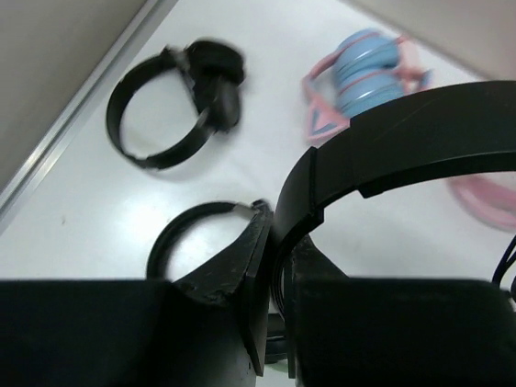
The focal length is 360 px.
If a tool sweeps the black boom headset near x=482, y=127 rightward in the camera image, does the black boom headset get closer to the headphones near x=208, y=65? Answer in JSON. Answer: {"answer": "no"}
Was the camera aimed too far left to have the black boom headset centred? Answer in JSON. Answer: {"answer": "yes"}
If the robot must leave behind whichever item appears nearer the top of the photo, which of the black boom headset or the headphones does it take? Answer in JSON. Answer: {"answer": "the black boom headset"}
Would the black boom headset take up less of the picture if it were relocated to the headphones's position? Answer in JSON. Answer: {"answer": "yes"}
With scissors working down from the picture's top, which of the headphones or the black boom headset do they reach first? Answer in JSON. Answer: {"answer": "the headphones"}
